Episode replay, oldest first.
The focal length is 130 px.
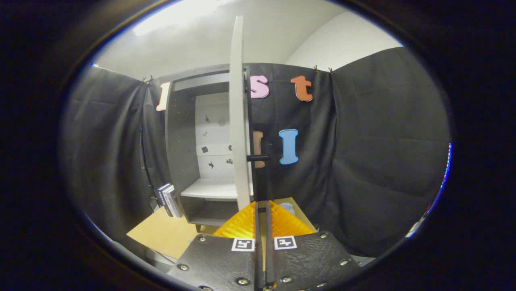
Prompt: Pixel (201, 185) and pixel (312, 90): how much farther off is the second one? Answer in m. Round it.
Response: 0.14 metres

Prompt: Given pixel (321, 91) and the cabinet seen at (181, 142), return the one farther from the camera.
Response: Pixel (321, 91)

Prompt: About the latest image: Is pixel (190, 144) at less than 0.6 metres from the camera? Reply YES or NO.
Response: YES

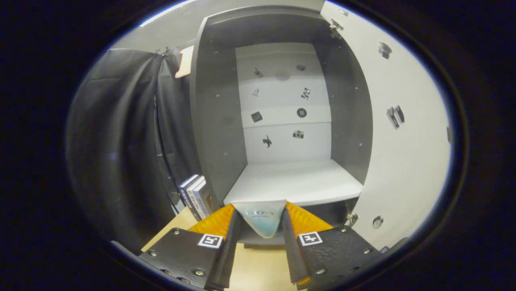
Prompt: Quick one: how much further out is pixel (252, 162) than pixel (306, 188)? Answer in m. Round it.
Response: 0.09 metres

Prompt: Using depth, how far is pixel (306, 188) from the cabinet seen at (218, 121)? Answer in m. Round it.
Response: 0.13 metres

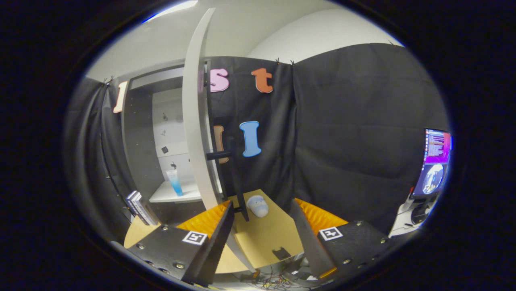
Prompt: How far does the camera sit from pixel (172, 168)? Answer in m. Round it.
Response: 0.61 metres

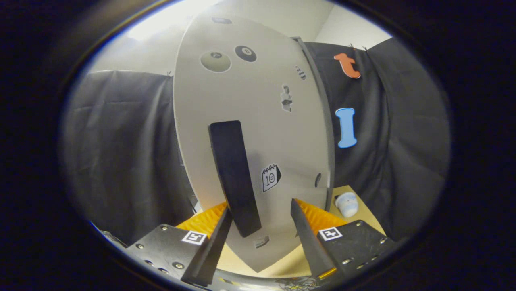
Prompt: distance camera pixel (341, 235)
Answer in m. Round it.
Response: 0.05 metres

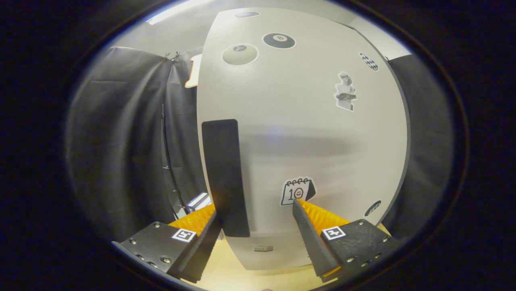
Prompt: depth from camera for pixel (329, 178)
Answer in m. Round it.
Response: 0.15 metres

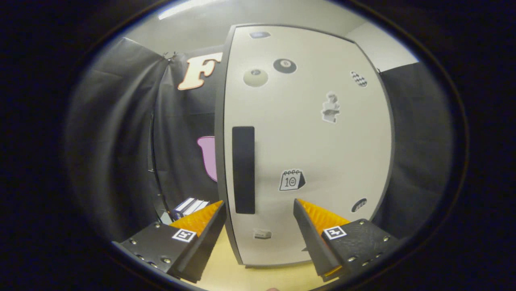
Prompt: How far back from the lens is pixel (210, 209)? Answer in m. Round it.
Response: 0.12 metres

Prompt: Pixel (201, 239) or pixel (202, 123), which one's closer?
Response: Pixel (201, 239)

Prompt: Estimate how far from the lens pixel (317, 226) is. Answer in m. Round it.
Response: 0.08 metres

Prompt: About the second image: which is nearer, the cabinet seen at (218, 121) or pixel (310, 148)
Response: The cabinet seen at (218, 121)

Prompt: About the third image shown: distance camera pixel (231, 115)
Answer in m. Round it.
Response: 0.74 metres

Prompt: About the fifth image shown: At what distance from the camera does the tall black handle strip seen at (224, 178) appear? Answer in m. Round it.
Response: 0.11 metres

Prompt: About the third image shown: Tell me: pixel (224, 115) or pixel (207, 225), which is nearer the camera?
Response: Pixel (207, 225)

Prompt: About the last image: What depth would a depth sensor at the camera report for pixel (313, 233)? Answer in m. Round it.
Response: 0.08 metres

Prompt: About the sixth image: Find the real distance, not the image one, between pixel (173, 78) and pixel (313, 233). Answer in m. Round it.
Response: 1.17 metres

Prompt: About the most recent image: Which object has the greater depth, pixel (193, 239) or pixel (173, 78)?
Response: Pixel (173, 78)

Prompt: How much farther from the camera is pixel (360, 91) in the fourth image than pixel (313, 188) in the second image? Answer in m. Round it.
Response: 0.70 metres

